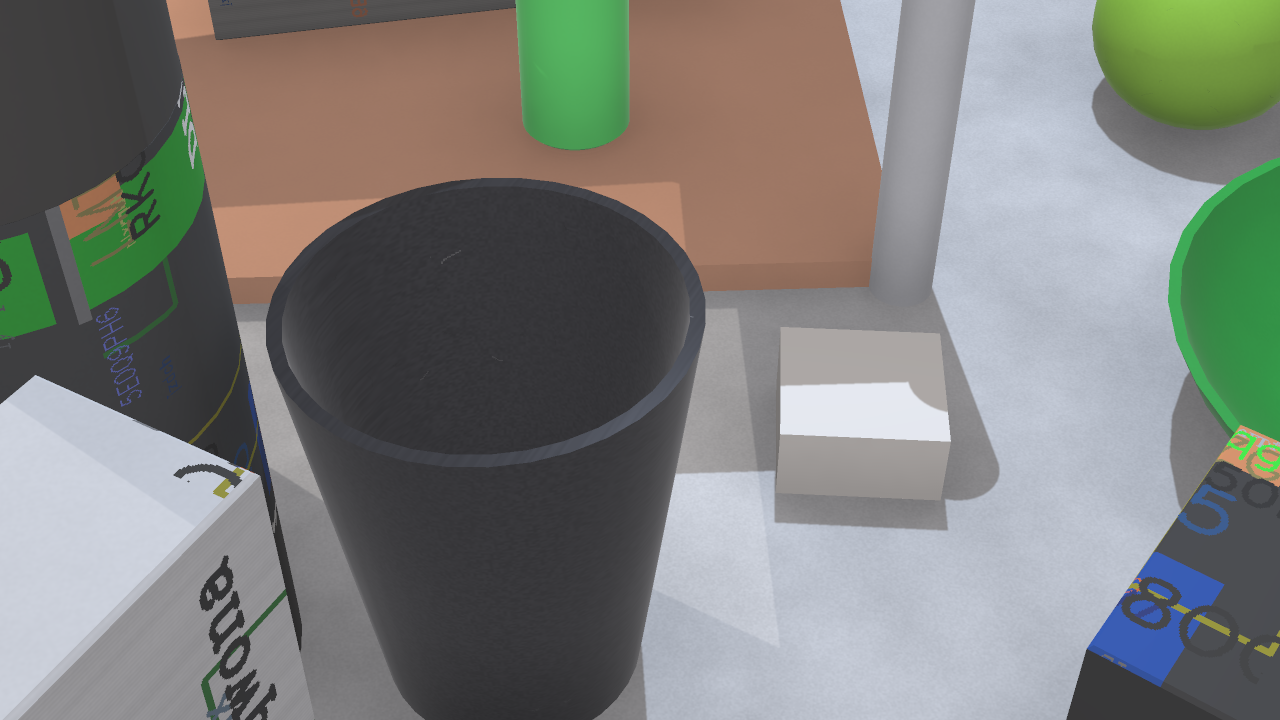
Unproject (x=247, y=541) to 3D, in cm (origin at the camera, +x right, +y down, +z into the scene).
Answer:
(-4.7, 2.2, 20.3)

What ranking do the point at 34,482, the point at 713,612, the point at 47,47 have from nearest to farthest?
the point at 34,482
the point at 47,47
the point at 713,612

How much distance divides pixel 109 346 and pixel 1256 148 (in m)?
0.379

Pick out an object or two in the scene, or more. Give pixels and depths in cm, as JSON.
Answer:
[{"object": "cup", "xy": [487, 371], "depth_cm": 37.5}]

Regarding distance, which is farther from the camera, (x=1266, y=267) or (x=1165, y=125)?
(x=1165, y=125)

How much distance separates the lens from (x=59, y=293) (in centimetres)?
27.2

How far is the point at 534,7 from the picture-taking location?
0.481 m

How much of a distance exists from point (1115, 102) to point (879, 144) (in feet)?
0.270

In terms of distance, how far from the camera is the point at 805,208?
491 millimetres

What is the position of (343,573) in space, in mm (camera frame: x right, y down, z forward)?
(-71, 51, 403)

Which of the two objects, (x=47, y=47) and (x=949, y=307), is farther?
(x=949, y=307)

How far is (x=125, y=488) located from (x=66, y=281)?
8.4 cm

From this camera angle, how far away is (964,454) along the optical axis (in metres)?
0.431

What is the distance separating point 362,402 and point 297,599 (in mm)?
65

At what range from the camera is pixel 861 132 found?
51.9cm

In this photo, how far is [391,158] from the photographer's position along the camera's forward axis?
0.509 meters

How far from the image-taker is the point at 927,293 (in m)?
0.475

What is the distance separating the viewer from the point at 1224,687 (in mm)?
285
